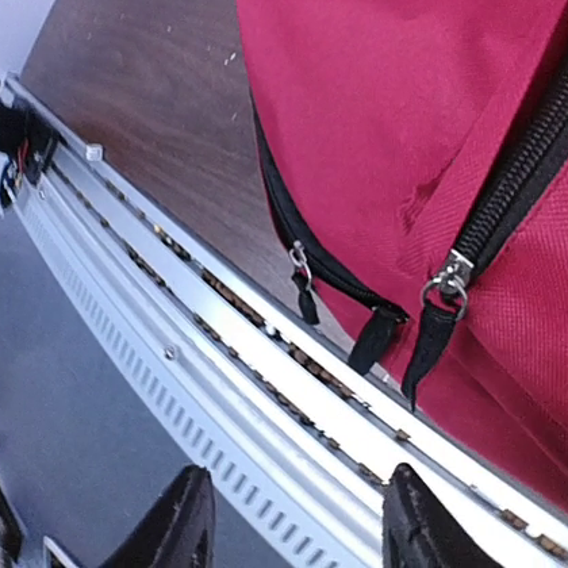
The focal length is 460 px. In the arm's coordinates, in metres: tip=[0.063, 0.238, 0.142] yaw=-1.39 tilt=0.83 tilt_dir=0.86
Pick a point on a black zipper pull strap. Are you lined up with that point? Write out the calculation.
Black zipper pull strap: at (377, 337)
Spot straight below the gripper: (433, 413)
Offset right in the image ~ -0.015 m
Offset up in the image ~ 0.032 m
Image right, in the arm's axes = (cos(yaw), sin(yaw)) = (cos(-1.39), sin(-1.39)) = (0.180, -0.984)
Image up, in the arm's axes = (-sin(yaw), cos(yaw)) = (0.984, 0.180)
Move = offset right * image right + offset up * image up = -0.015 * (0.180, -0.984) + 0.032 * (0.984, 0.180) = (0.029, 0.021) m
Goal = tip + move = (0.063, 0.238) + (0.029, 0.021) = (0.092, 0.259) m
Length of the move = sqrt(0.029**2 + 0.021**2) = 0.036 m
Lined up (within 0.02 m)? 0.036 >= 0.02, so no
